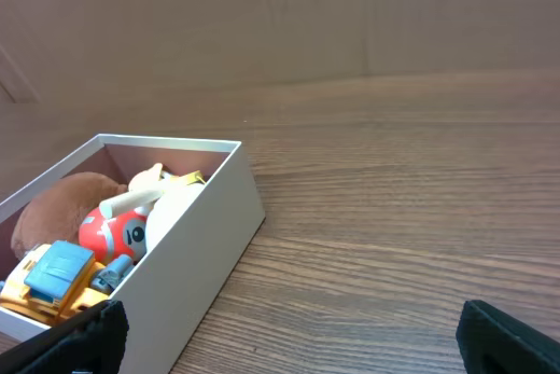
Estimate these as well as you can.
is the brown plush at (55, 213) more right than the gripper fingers No
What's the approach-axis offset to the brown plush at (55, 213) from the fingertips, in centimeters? The remaining forward travel before the fingers are even with the brown plush at (55, 213) is 19.7 centimeters.
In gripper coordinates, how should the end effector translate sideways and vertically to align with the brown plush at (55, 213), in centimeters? The in-plane displacement from the gripper axis to the brown plush at (55, 213) amounts to 20.6 centimeters left and 7.3 centimeters down.
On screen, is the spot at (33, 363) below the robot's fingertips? Yes.
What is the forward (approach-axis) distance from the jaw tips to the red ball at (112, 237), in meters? The approach depth from the fingertips to the red ball at (112, 237) is about 0.173 meters.
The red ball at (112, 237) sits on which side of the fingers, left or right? Horizontally, the red ball at (112, 237) is offset from the gripper to the left.
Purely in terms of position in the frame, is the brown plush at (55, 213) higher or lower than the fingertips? The brown plush at (55, 213) is higher in the frame.
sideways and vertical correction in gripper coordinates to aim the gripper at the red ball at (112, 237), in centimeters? The alignment correction needed for the red ball at (112, 237) in the gripper frame is 14.6 centimeters left and 8.2 centimeters down.
